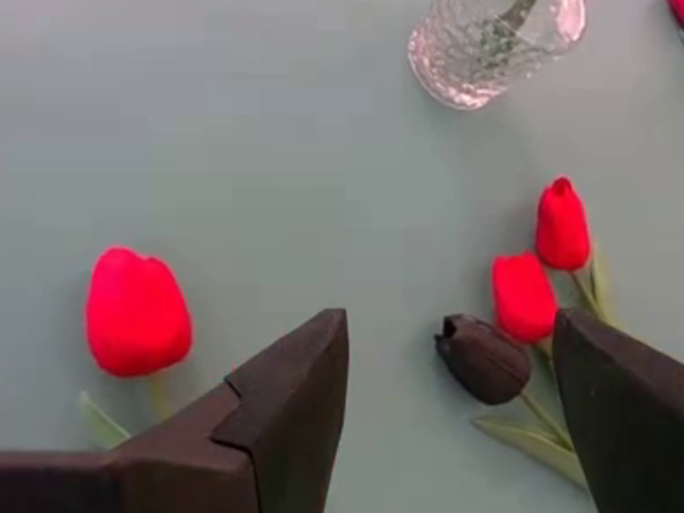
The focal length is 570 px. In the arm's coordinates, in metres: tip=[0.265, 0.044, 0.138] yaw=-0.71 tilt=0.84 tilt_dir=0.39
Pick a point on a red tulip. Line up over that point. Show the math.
Red tulip: pixel (138, 316)
Going straight down, the gripper lands at: (266, 406)
Gap right in the picture ≈ -0.053 m
Gap up in the picture ≈ 0.025 m
Picture right, in the arm's axes = (cos(yaw), sin(yaw)) = (cos(-0.71), sin(-0.71)) = (0.758, -0.652)
Picture up, in the arm's axes = (-sin(yaw), cos(yaw)) = (0.652, 0.758)
Move = gap right * picture right + gap up * picture up = -0.053 * (0.758, -0.652) + 0.025 * (0.652, 0.758) = (-0.024, 0.054) m
New position = tip + move = (0.265, 0.044) + (-0.024, 0.054) = (0.241, 0.098) m
Length of the move = sqrt((-0.024)^2 + 0.054^2) = 0.059 m
Lined up already (within 0.02 m)? 0.059 >= 0.02, so no
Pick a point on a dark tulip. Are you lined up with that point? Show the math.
Dark tulip: pixel (482, 355)
Going straight down, the gripper lands at: (266, 406)
Gap right in the picture ≈ 0.088 m
Gap up in the picture ≈ 0.025 m
Picture right, in the arm's axes = (cos(yaw), sin(yaw)) = (cos(-0.71), sin(-0.71)) = (0.758, -0.652)
Picture up, in the arm's axes = (-sin(yaw), cos(yaw)) = (0.652, 0.758)
Move = gap right * picture right + gap up * picture up = 0.088 * (0.758, -0.652) + 0.025 * (0.652, 0.758) = (0.083, -0.038) m
New position = tip + move = (0.265, 0.044) + (0.083, -0.038) = (0.348, 0.006) m
Length of the move = sqrt(0.083^2 + (-0.038)^2) = 0.091 m
Lined up (within 0.02 m)? 0.091 >= 0.02, so no
